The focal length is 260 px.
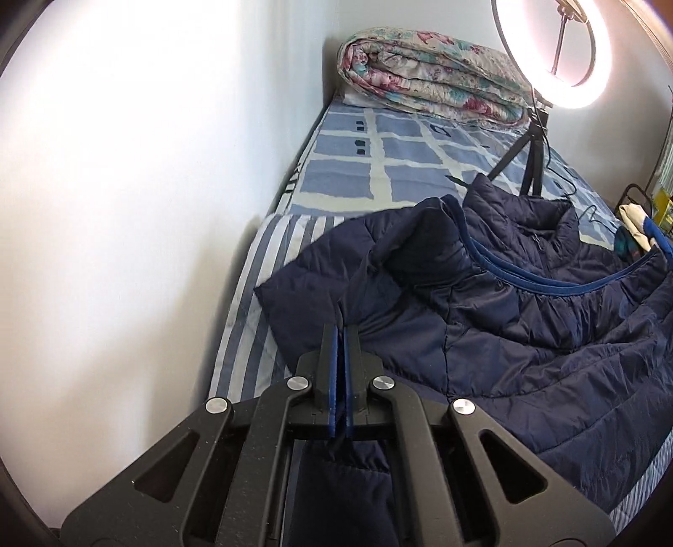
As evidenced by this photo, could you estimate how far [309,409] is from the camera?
68mm

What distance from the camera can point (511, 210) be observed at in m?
0.296

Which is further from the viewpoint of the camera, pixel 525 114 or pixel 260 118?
pixel 525 114

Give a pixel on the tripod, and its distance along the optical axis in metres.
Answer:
(530,156), 0.300 metres

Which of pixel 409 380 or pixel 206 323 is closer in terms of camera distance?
pixel 409 380

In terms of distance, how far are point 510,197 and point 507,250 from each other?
0.099 meters

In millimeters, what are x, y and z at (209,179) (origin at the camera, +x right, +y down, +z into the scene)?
(-122, -81, 212)

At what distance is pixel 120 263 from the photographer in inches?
4.47

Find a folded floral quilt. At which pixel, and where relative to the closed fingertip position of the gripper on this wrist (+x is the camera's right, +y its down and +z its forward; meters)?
(429, 76), offset (0.299, -0.660, 0.511)

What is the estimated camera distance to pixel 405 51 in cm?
57.3

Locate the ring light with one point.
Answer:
(602, 63)

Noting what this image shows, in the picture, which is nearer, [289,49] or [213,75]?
[213,75]

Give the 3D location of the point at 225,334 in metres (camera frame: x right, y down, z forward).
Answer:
(-0.098, 0.059, 0.200)

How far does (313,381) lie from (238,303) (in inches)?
6.42

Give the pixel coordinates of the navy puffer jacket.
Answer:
(526,337)

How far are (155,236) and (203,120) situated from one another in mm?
113

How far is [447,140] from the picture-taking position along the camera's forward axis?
584 mm

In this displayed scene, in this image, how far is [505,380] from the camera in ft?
0.523

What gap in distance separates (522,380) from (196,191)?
1.057 ft

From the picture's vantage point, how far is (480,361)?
16.6 centimetres

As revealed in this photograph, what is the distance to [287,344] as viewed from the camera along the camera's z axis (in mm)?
188

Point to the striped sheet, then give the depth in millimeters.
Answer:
[246, 339], 198 millimeters
